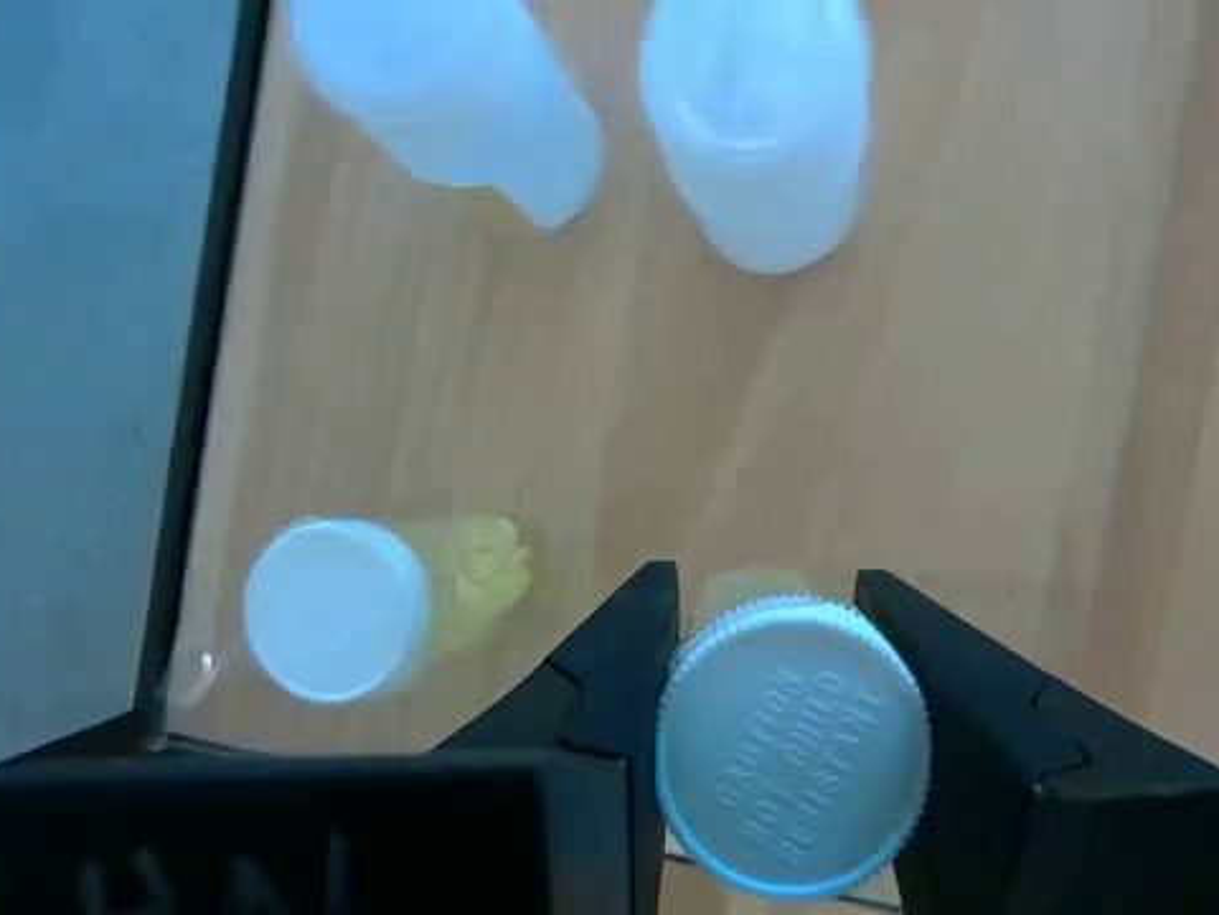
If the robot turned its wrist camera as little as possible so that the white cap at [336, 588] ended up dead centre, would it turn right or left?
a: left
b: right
a: left
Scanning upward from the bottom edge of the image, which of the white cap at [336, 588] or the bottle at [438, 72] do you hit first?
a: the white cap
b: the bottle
a: the white cap
